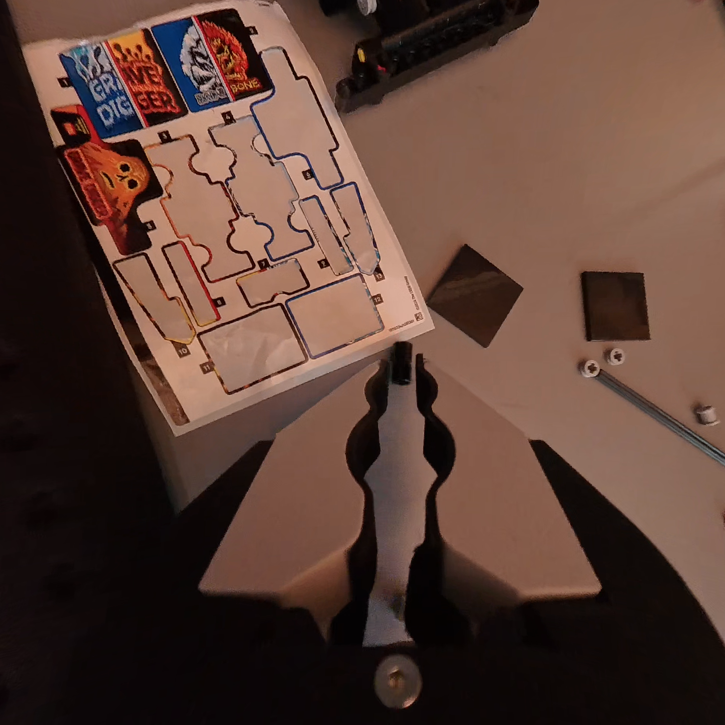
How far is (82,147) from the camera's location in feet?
0.533

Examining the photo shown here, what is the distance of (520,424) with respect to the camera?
166 mm

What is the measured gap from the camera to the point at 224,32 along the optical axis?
17.5 centimetres

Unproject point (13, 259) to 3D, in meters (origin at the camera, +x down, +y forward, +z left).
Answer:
(-0.028, 0.135, 0.102)

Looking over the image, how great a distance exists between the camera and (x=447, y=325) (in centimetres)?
17.0

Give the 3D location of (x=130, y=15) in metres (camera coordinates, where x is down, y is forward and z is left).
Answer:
(-0.125, 0.174, 0.083)

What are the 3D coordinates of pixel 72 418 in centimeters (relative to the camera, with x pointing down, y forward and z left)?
(1.9, 12.9, 8.5)

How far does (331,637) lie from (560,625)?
11.7 cm

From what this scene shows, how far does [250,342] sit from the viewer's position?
6.17 inches

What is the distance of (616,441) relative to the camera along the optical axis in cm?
17.0

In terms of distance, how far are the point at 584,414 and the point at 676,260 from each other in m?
0.095

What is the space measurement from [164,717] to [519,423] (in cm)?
15.2

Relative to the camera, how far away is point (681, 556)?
164 mm

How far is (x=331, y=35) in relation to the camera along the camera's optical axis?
18.4 cm

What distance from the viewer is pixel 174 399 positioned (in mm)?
151

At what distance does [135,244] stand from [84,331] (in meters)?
0.038
